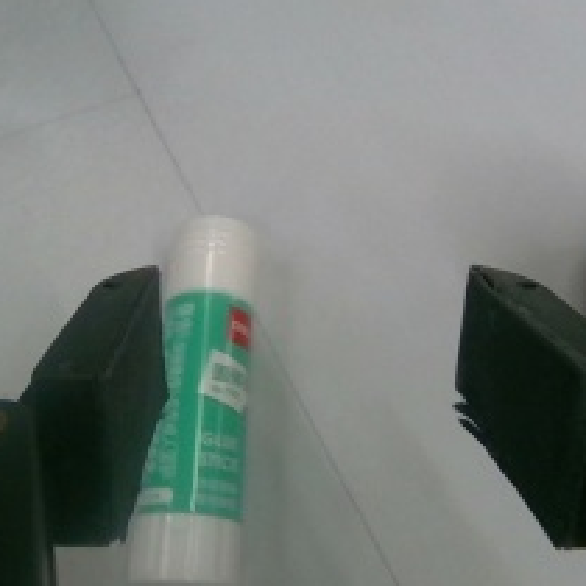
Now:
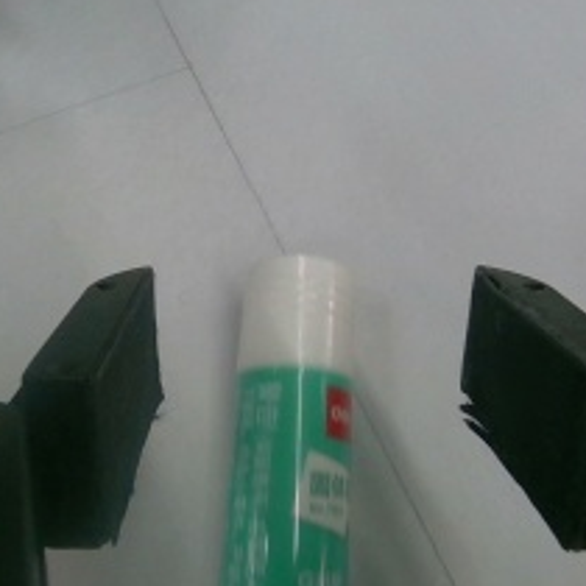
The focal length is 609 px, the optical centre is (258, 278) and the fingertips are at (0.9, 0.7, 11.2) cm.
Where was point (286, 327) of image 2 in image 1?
[197, 265]
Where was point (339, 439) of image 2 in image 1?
[239, 345]
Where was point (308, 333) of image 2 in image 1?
[216, 270]
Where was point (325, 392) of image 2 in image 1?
[228, 312]
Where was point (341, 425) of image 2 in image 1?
[243, 337]
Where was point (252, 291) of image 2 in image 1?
[176, 245]
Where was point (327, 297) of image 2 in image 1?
[235, 245]
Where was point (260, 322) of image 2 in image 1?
[181, 264]
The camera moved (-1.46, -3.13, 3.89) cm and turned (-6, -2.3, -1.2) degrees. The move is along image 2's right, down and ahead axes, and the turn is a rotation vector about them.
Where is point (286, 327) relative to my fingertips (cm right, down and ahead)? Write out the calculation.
Match in image 1: (197, 265)
Lens distortion: small
Without the rotation = (197, 265) rotated by (6, 2.3, 1.2) degrees = (222, 200)
Disparity in y = 200 - 327 = -127 px
Pixels from centre = 200 - 278 = -78 px
Depth = (focal length × move down - pixels from centre × move ahead) / disparity = (609 × (-3.13) - (-78) × 3.89) / (-127) = (-1906.17 - (-303.42)) / (-127) = -1602.75 / (-127) = 12.6 cm
Right of the camera = (x - centre x) × depth / focal length = (286 - 258) × 12.6 / 609 = 0.6 cm
Down from the camera = (y - centre y) × depth / focal length = (327 - 278) × 12.6 / 609 = 1.0 cm
Offset = (right, down, depth) - fingertips = (0.6, 1.0, 12.6) - (0.9, 0.7, 11.2) = (-0.3, 0.3, 1.4) cm
Would closing now pinch that exact spot? maybe
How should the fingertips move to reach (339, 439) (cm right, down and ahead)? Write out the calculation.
Match in image 1: (239, 345)
Lens distortion: small
Without the rotation = (239, 345) rotated by (6, 2.3, 1.2) degrees = (263, 281)
Disparity in y = 281 - 439 = -158 px
Pixels from centre = 281 - 278 = 3 px
Depth = (focal length × move down - pixels from centre × move ahead) / disparity = (609 × (-3.13) - 3 × 3.89) / (-158) = (-1906.17 - 11.67) / (-158) = -1917.84 / (-158) = 12.1 cm
Right of the camera = (x - centre x) × depth / focal length = (339 - 258) × 12.1 / 609 = 1.6 cm
Down from the camera = (y - centre y) × depth / focal length = (439 - 278) × 12.1 / 609 = 3.2 cm
Offset = (right, down, depth) - fingertips = (1.6, 3.2, 12.1) - (0.9, 0.7, 11.2) = (0.7, 2.5, 0.9) cm
Would closing now pinch that exact spot? no
